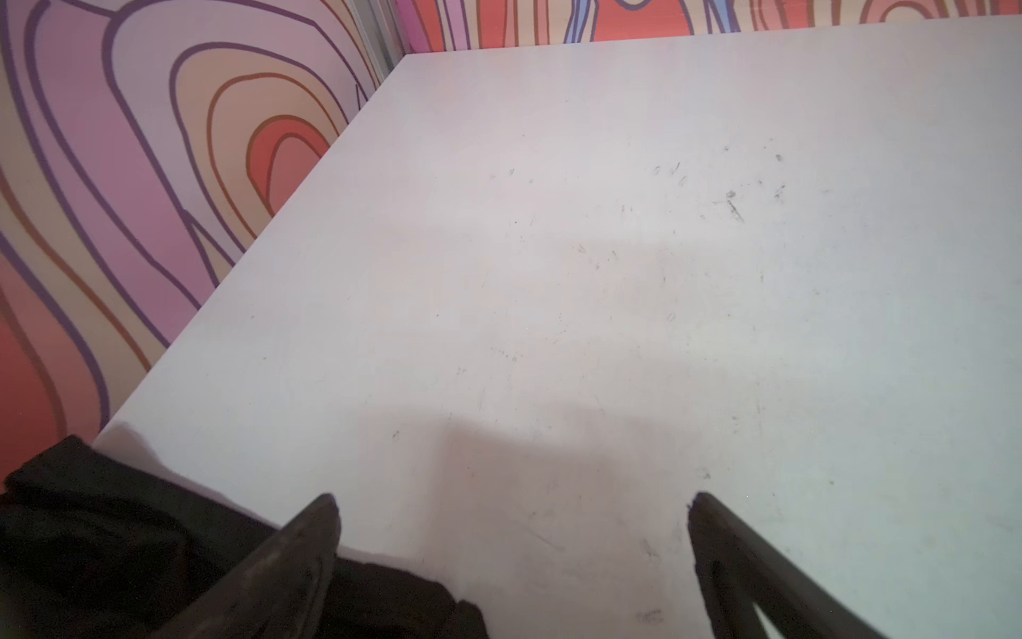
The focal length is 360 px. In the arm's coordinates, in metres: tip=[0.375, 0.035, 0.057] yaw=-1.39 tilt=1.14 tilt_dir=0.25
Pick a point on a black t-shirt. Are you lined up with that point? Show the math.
Black t-shirt: at (110, 542)
Going straight down, the gripper lands at: (526, 547)
Offset right in the image ≈ -0.160 m
Offset up in the image ≈ 0.003 m
Image right, in the arm's axes = (cos(yaw), sin(yaw)) = (cos(-1.39), sin(-1.39)) = (0.180, -0.984)
Image up, in the arm's axes = (-sin(yaw), cos(yaw)) = (0.984, 0.180)
Move = offset right × image right + offset up × image up = -0.160 × (0.180, -0.984) + 0.003 × (0.984, 0.180) = (-0.026, 0.158) m
Goal = tip + move = (0.375, 0.035) + (-0.026, 0.158) = (0.349, 0.193) m
Length of the move = √((-0.026)² + 0.158²) = 0.160 m
Lined up (within 0.02 m)? 0.160 ≥ 0.02, so no
